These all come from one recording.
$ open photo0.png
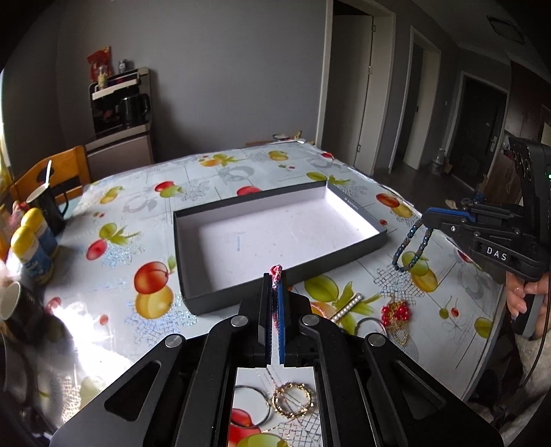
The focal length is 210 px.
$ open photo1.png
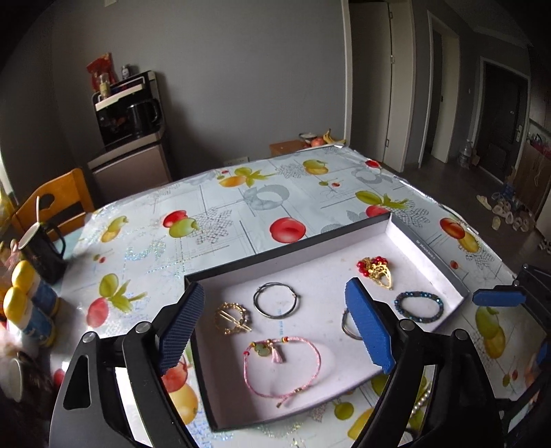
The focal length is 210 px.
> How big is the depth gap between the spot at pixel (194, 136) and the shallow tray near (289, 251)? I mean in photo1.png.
Depth-wise, the spot at pixel (194, 136) exceeds the shallow tray near (289, 251) by 2.9 ft.
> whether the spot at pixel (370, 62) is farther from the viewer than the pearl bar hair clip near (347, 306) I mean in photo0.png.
Yes.
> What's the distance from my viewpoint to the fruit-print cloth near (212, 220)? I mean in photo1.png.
The fruit-print cloth near (212, 220) sits 1.2 ft from the camera.
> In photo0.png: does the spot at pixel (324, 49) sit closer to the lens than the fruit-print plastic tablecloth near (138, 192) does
No.
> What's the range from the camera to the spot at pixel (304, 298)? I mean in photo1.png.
The photo places the spot at pixel (304, 298) at a depth of 0.8 ft.
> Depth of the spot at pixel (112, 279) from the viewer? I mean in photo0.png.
The photo places the spot at pixel (112, 279) at a depth of 0.8 ft.
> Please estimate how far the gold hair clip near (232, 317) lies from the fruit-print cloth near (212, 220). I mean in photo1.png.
The gold hair clip near (232, 317) and the fruit-print cloth near (212, 220) are 0.6 ft apart.
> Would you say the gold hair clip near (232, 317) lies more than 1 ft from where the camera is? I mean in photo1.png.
No.
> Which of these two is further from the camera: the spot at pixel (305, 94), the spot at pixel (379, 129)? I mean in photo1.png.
Of the spot at pixel (305, 94) and the spot at pixel (379, 129), the one with the larger depth is the spot at pixel (379, 129).
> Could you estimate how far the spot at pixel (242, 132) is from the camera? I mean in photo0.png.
The distance between the lens and the spot at pixel (242, 132) is 4.6 ft.
